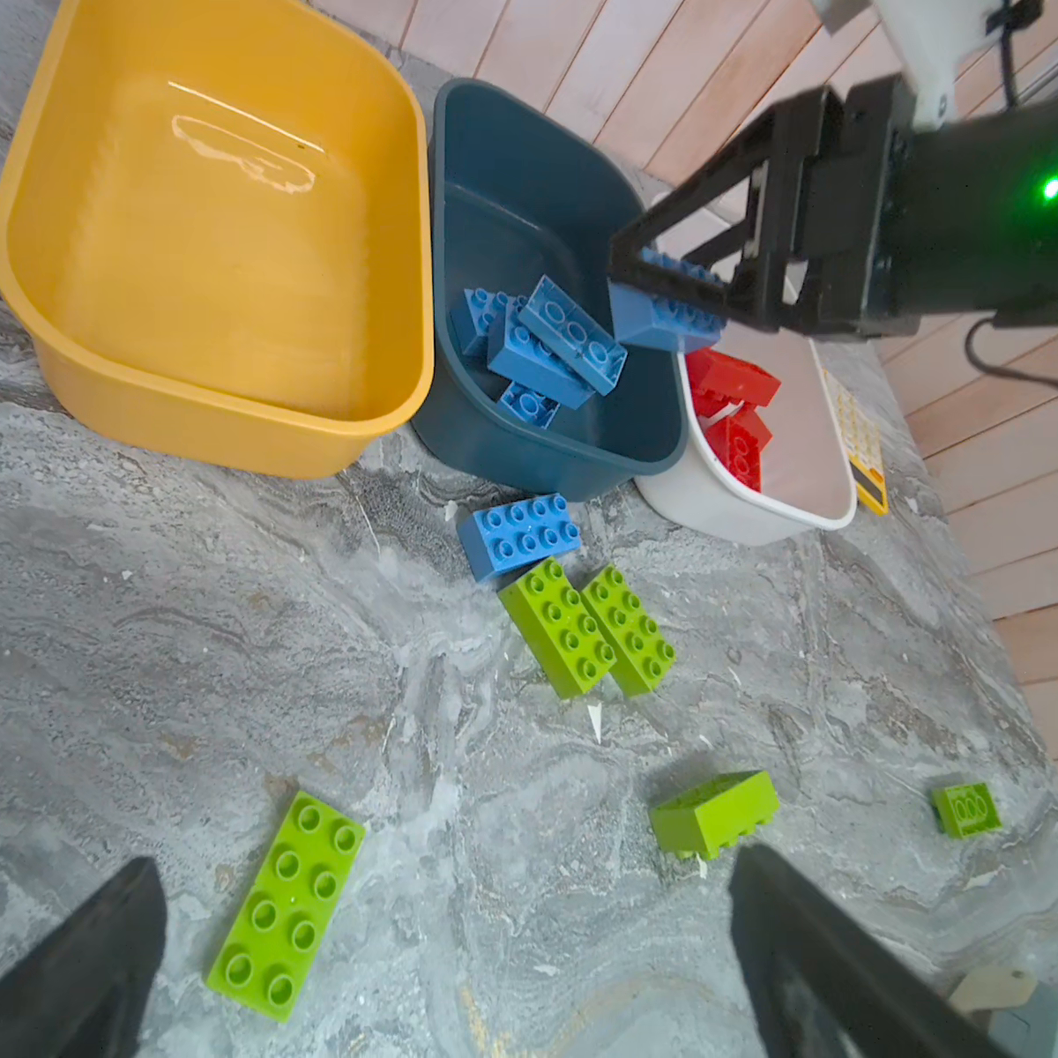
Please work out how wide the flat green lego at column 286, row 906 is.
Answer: 3.2 cm
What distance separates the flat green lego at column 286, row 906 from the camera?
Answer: 21.4 cm
